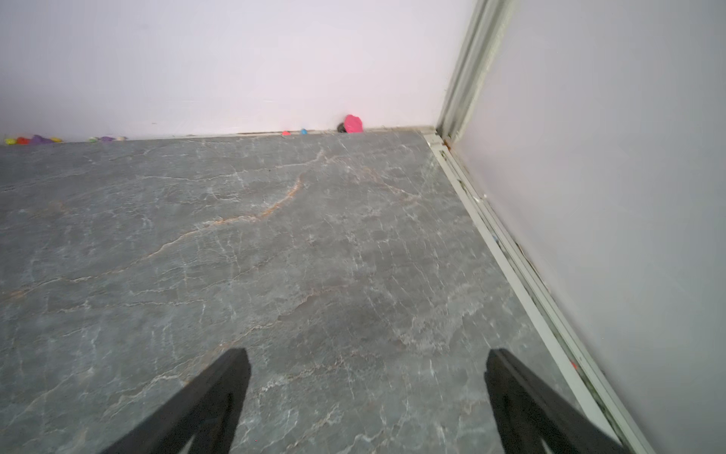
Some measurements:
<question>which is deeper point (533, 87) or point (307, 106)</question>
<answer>point (307, 106)</answer>
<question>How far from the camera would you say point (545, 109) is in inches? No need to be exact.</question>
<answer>12</answer>
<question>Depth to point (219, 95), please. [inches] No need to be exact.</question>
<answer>14</answer>
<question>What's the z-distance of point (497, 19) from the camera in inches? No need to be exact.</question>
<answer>14</answer>
